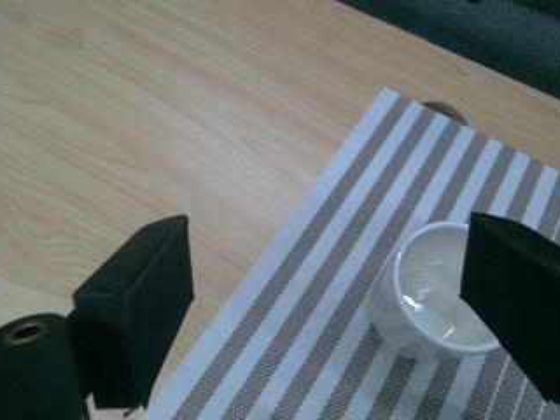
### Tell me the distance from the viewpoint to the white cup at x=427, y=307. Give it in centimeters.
It's roughly 21.9 centimeters from the lens.

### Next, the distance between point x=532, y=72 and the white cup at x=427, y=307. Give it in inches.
It's about 51.9 inches.

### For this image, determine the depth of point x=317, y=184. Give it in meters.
Depth: 0.276 meters.

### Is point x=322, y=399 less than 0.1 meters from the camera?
No

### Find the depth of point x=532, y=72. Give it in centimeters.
It's roughly 119.2 centimeters from the lens.

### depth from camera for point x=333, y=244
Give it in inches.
Its depth is about 10.1 inches.

